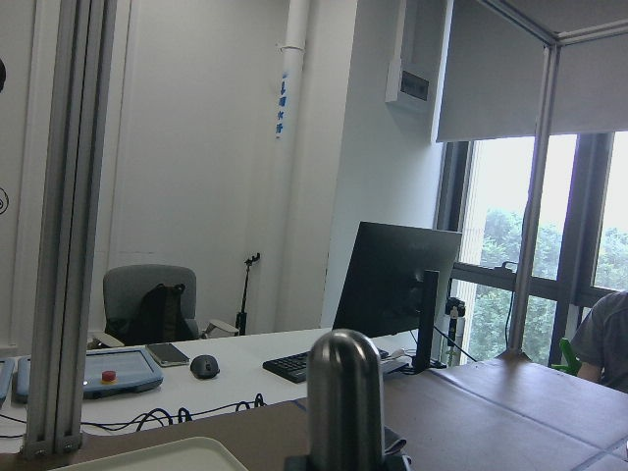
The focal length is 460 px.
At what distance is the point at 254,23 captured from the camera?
286.6 cm

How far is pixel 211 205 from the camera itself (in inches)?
111.62

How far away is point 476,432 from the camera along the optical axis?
817mm

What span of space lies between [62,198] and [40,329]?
168mm

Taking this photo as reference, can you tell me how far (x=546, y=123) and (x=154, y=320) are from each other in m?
1.668

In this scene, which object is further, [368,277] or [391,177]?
[391,177]

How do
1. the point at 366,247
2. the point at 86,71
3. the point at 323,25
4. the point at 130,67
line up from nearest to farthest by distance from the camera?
the point at 86,71, the point at 366,247, the point at 130,67, the point at 323,25

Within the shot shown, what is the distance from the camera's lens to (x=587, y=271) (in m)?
2.501

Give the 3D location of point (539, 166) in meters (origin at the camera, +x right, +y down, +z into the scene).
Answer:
(0.641, -0.205, 1.301)

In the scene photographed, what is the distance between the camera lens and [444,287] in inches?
58.74

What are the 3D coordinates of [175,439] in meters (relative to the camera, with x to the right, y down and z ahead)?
(-0.207, 0.298, 0.677)

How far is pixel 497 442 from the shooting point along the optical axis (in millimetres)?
787

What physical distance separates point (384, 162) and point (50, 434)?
2.374 m

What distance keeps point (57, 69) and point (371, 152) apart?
86.87 inches

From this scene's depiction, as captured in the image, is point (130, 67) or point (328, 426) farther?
point (130, 67)

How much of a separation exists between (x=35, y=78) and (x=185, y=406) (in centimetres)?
193.0

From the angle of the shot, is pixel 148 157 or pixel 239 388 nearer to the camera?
pixel 239 388

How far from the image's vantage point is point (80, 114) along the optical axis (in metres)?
0.570

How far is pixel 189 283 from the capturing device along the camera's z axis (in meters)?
2.173

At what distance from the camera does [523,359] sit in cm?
130.3

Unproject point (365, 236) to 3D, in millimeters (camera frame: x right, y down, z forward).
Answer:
(125, -3, 1122)

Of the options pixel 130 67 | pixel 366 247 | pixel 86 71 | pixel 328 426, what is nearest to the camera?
pixel 328 426

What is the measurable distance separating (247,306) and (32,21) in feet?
6.370
